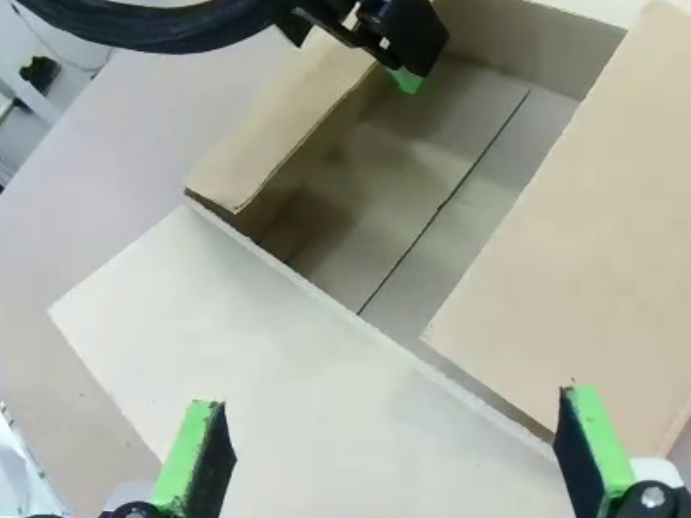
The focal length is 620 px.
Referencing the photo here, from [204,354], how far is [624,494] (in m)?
0.28

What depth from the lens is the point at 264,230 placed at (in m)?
0.51

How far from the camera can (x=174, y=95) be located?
66.8cm

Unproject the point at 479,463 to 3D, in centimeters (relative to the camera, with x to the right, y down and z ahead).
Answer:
(6.1, 9.5, 27.2)

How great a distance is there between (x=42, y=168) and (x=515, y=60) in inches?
22.78

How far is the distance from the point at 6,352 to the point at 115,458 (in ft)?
0.70

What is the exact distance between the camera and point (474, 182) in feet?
1.51

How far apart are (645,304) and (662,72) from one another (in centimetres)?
12.7

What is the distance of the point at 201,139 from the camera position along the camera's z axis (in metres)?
0.61

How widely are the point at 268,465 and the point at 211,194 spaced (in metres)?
0.19

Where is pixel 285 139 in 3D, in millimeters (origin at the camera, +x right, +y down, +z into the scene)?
(-39, -78, 399)

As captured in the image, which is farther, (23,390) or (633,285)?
(23,390)

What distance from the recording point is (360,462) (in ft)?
0.94

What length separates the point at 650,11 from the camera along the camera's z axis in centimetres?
30.1

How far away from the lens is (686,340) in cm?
25.2

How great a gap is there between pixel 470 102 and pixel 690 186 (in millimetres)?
254

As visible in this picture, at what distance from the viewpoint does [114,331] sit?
368 millimetres

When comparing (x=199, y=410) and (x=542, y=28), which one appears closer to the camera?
(x=199, y=410)

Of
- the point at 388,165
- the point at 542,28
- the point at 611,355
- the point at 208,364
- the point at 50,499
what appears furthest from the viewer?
the point at 50,499

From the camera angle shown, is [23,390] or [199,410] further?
[23,390]

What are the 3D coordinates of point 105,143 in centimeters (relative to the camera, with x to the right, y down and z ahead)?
(-28.1, -13.3, 67.9)

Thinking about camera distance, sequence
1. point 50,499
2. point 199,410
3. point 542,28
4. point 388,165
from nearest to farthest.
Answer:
point 199,410 → point 542,28 → point 388,165 → point 50,499

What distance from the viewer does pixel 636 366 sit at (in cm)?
25.3
